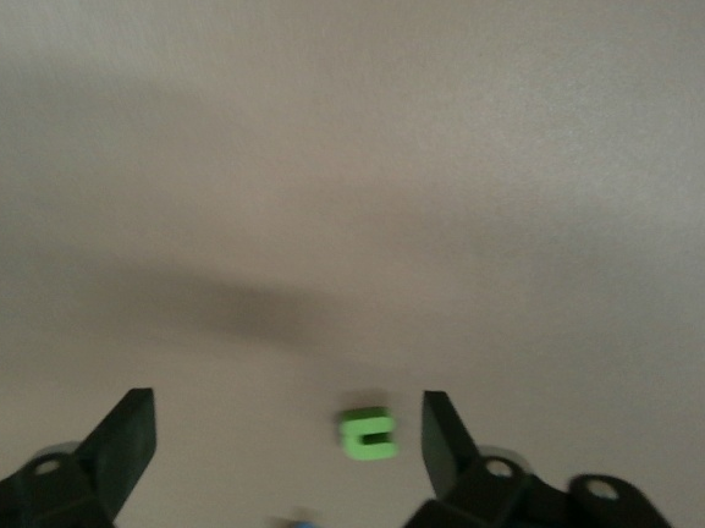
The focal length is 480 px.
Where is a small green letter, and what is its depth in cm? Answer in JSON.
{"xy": [367, 433], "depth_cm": 22.3}
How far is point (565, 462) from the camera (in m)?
0.24
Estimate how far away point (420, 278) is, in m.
0.21
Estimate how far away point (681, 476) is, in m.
0.24
